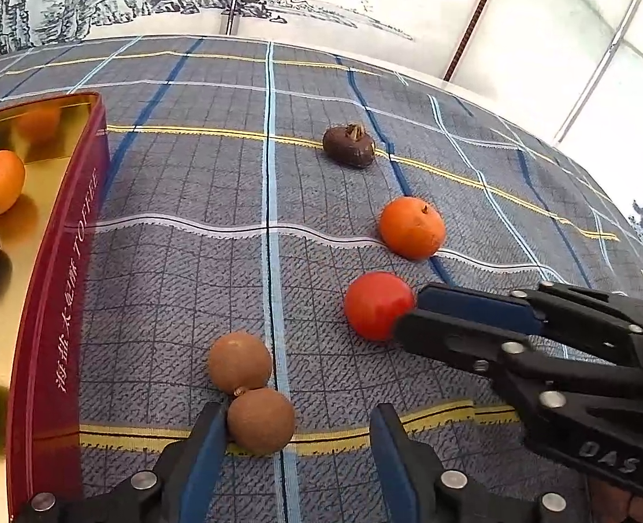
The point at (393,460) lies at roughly 8 centimetres from the camera.
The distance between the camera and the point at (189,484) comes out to 7 centimetres.
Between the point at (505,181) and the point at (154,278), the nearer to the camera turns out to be the point at (154,278).
